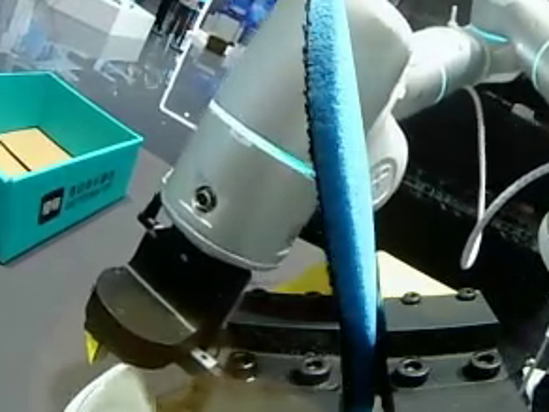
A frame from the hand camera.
Distance from the spot at (104, 168) to the spot at (386, 221)? (in metres) Number only. 1.96
What depth would a depth sensor at the camera report for the spot at (104, 168)? (in metres) Number only. 0.66
How far is the spot at (422, 155) away from the spot at (164, 79)? (in metres) Number only. 3.41
Quick one: depth of the spot at (207, 264)? (in metres) Number only. 0.27
which one is more distant the spot at (164, 79) or the spot at (386, 221) spot at (164, 79)
Less than 5 metres from the camera: is that where the spot at (422, 155) is? yes
For this image, determine the depth of the spot at (418, 128). (in metres) Number only. 2.24
How far from the camera would you say the spot at (448, 157) is? (in metres) Number only. 2.25
